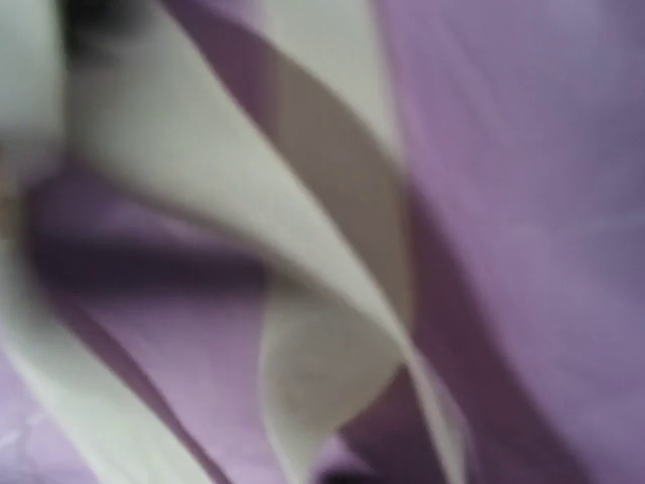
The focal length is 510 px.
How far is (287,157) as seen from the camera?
0.134 metres

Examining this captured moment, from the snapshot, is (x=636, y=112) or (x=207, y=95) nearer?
(x=636, y=112)

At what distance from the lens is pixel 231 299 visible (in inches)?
5.39

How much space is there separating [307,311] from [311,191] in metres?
0.031

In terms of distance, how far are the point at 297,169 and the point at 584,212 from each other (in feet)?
0.231

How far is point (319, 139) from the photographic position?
5.13 inches

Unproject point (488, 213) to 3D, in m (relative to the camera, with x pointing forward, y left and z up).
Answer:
(0.108, -0.037, 0.006)

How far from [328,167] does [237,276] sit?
0.038m

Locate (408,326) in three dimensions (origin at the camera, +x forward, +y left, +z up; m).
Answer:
(0.126, -0.023, -0.021)

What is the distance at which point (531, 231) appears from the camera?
0.333 ft

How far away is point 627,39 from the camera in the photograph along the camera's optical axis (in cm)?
8.9

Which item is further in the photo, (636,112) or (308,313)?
(308,313)

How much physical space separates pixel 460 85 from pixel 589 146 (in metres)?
0.031

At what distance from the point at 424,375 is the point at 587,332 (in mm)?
40

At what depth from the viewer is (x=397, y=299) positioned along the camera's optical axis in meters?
0.128

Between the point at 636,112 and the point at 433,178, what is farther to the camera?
the point at 433,178

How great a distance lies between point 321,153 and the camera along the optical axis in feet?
0.427

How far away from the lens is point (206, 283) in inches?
5.45

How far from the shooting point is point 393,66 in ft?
0.390

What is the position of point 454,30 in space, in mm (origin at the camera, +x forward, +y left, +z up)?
(108, -31, 47)
